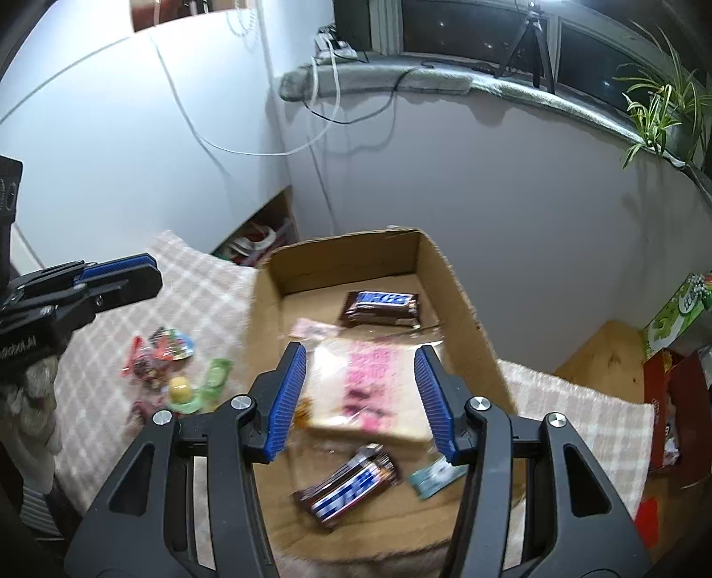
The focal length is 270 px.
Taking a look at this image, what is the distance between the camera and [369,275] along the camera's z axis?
301 mm

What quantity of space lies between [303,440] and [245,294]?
183 millimetres

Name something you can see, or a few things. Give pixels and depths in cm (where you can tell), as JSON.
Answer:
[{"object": "clear bread bag", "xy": [372, 383]}, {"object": "blanket", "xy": [196, 289], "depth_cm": 31.5}]

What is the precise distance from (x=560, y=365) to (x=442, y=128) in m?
0.80

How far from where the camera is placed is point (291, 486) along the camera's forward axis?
0.16 meters

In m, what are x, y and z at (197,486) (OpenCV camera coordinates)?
(-0.143, 0.184, 0.161)

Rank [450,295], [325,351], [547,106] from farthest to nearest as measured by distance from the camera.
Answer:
[547,106]
[450,295]
[325,351]

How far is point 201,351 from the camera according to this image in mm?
256

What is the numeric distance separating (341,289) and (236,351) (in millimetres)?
130

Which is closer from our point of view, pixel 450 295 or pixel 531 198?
pixel 450 295

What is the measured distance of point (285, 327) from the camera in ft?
0.87

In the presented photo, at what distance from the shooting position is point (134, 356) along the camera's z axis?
0.756 feet

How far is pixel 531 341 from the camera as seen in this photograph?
685 millimetres

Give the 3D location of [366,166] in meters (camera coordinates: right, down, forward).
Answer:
(0.021, -0.259, 0.581)

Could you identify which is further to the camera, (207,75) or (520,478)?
(207,75)

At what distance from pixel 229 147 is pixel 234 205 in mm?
139

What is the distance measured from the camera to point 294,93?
19.60 inches

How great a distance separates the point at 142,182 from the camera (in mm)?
352
